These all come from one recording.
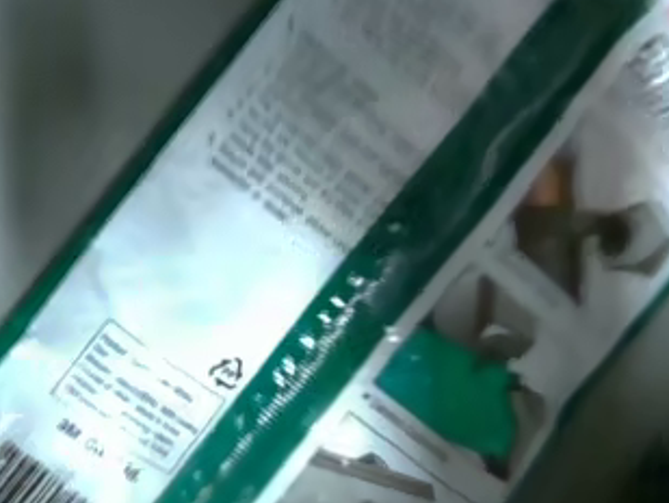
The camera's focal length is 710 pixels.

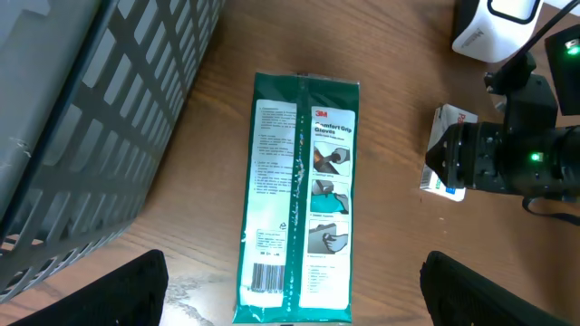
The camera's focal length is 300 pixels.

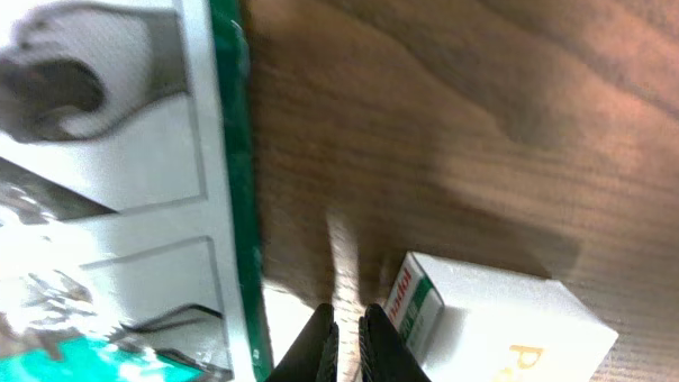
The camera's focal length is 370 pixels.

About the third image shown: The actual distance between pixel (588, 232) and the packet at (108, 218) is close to 4.9 in.
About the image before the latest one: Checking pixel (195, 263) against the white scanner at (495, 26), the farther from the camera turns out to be the white scanner at (495, 26).
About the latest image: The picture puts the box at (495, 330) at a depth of 3.0 in.
